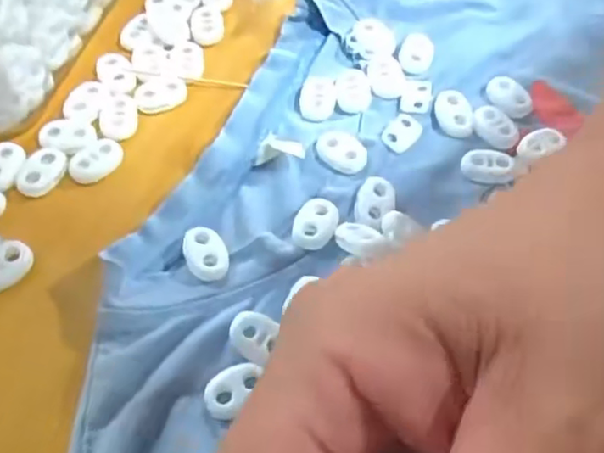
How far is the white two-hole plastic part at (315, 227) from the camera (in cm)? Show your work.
Edges: (315, 197), (315, 250)
True size ≈ 2.0 cm
Apparent size = 250 - 197 = 53 px
Focal length ≈ 640 px
Depth = focal length * true size / apparent size = 640 * 2.0 / 53 = 24.2 cm
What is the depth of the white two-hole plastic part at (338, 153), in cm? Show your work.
Edges: (315, 151), (367, 151)
True size ≈ 2.1 cm
Apparent size = 367 - 315 = 52 px
Depth = focal length * true size / apparent size = 640 * 2.1 / 52 = 25.8 cm
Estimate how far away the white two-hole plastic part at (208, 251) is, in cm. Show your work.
Edges: (205, 227), (205, 281)
True size ≈ 2.0 cm
Apparent size = 281 - 227 = 54 px
Depth = focal length * true size / apparent size = 640 * 2.0 / 54 = 23.7 cm
